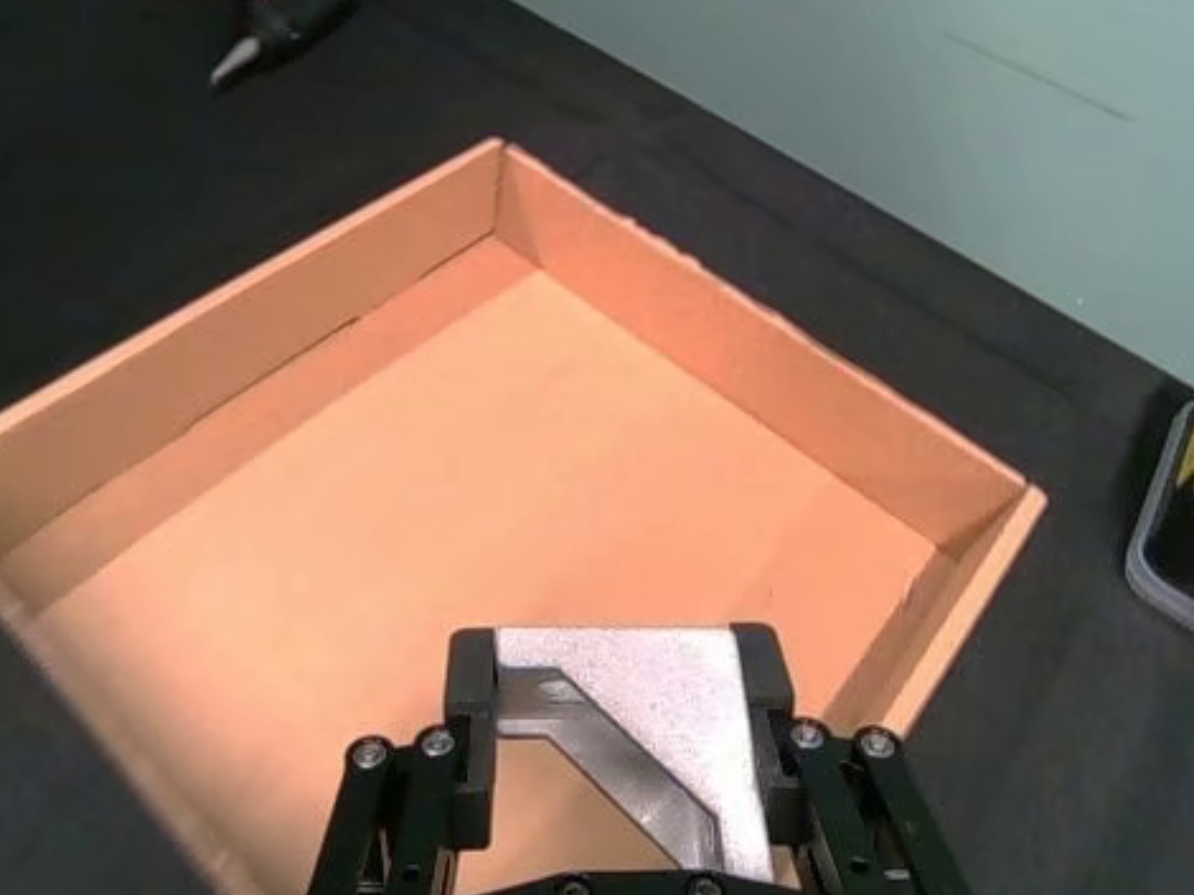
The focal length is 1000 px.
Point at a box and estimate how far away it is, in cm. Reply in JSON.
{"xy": [478, 408], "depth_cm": 30.8}
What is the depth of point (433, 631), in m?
0.255
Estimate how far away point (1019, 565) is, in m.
0.296
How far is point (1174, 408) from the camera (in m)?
0.353
